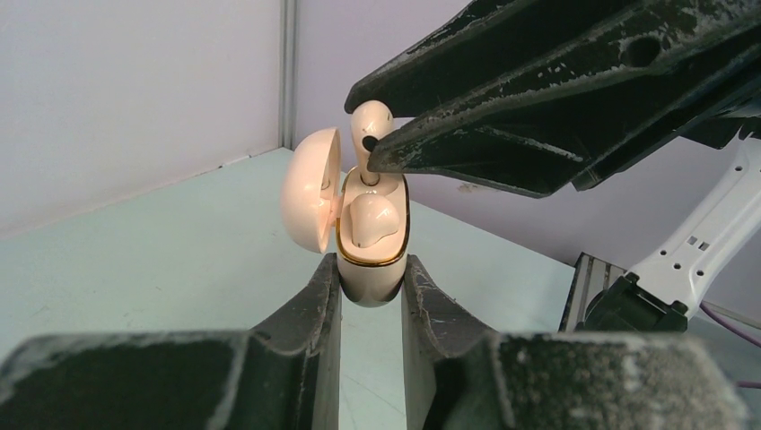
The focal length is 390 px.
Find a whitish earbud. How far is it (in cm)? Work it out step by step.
Position in the image: (373, 214)
Endpoints: (372, 193), (377, 242)
Span in the image = √((377 − 372)² + (242 − 193)²) = 49 px
Physical span ≈ 1.5 cm
Depth = focal length × physical span / span in the image = 390 × 1.5 / 49 = 11.9 cm
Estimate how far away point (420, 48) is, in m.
0.12
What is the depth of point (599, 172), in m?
0.15
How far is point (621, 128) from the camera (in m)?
0.12
